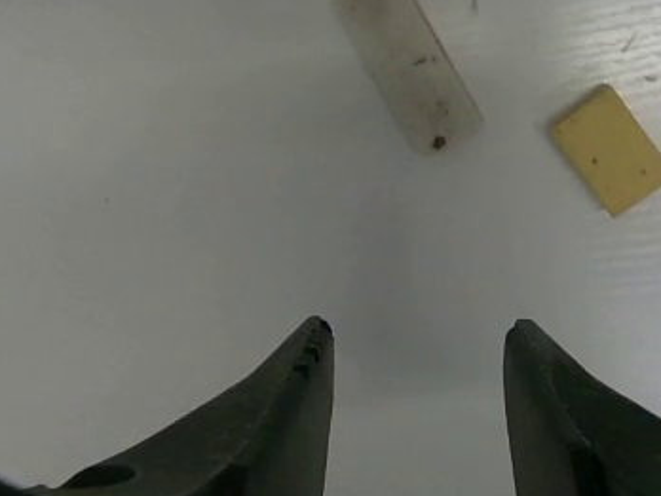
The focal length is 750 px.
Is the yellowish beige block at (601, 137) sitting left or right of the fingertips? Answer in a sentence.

To bring the tool in line with the yellowish beige block at (601, 137), nudge it right.

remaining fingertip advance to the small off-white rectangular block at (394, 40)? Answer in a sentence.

Ignoring sideways offset, the small off-white rectangular block at (394, 40) is ahead of the fingertips along the approach axis by 10.0 centimeters.

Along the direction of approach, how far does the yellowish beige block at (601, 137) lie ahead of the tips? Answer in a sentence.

Measured along the approach axis, the fingertips are short of the yellowish beige block at (601, 137) by 7.7 centimeters.

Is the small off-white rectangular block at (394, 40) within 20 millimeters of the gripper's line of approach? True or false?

True.

